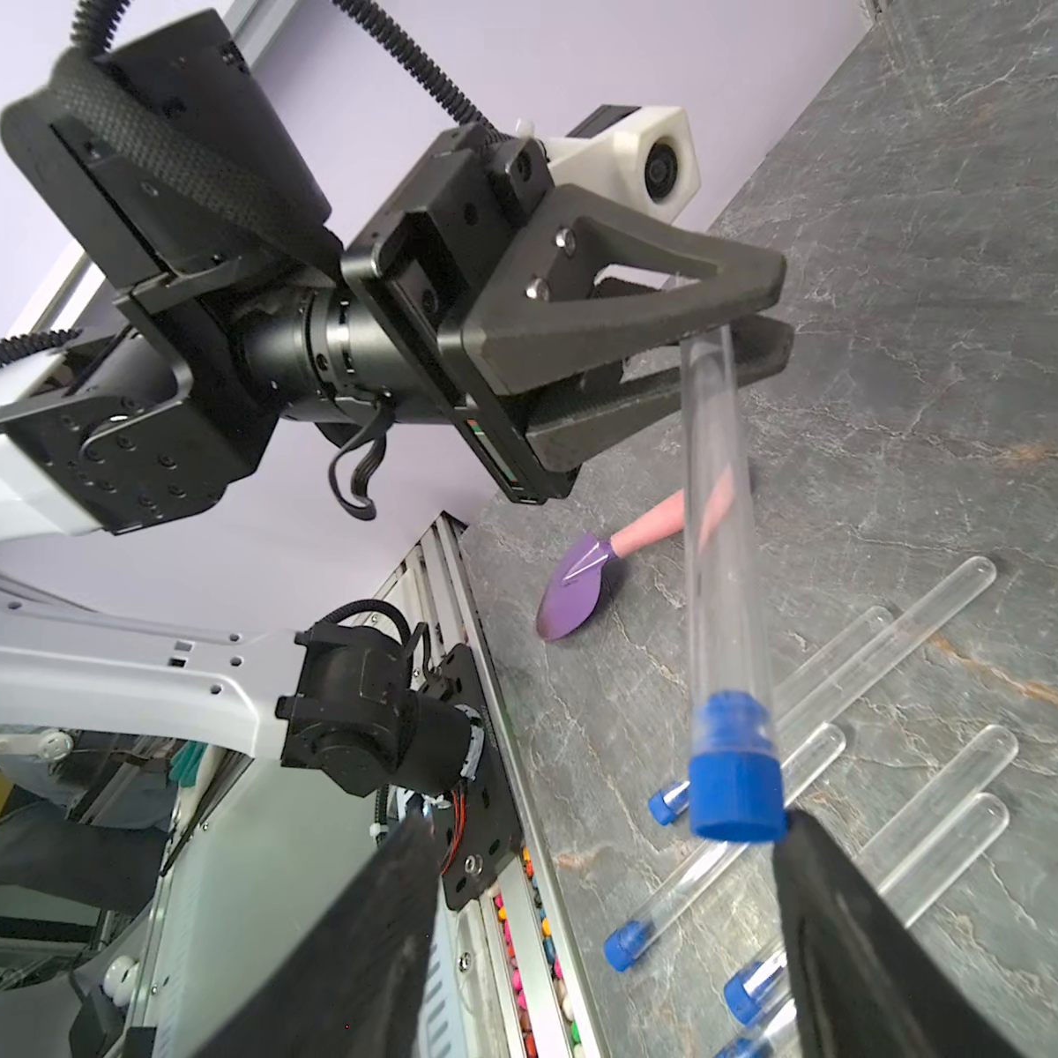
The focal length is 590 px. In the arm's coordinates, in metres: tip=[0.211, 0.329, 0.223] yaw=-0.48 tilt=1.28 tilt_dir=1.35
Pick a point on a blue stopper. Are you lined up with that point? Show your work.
Blue stopper: at (623, 945)
Where the gripper would land, going straight down: (985, 978)
Error right in the image ≈ -0.157 m
Error up in the image ≈ 0.021 m
Image right, in the arm's axes = (cos(yaw), sin(yaw)) = (cos(-0.48), sin(-0.48)) = (0.887, -0.462)
Image up, in the arm's axes = (-sin(yaw), cos(yaw)) = (0.462, 0.887)
Move = error right × image right + error up × image up = -0.157 × (0.887, -0.462) + 0.021 × (0.462, 0.887) = (-0.130, 0.091) m
New position = tip + move = (0.211, 0.329) + (-0.130, 0.091) = (0.081, 0.420) m
Length of the move = √((-0.130)² + 0.091²) = 0.159 m
Lined up (within 0.02 m)? 0.159 ≥ 0.02, so no
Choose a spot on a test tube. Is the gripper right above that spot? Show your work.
Test tube: at (853, 663)
Where the gripper would land, going straight down: (985, 978)
Error right in the image ≈ -0.012 m
Error up in the image ≈ 0.119 m
Image right, in the arm's axes = (cos(yaw), sin(yaw)) = (cos(-0.48), sin(-0.48)) = (0.887, -0.462)
Image up, in the arm's axes = (-sin(yaw), cos(yaw)) = (0.462, 0.887)
Move = error right × image right + error up × image up = -0.012 × (0.887, -0.462) + 0.119 × (0.462, 0.887) = (0.044, 0.111) m
New position = tip + move = (0.211, 0.329) + (0.044, 0.111) = (0.255, 0.440) m
Length of the move = √(0.044² + 0.111²) = 0.119 m
Lined up (within 0.02 m)? 0.119 ≥ 0.02, so no
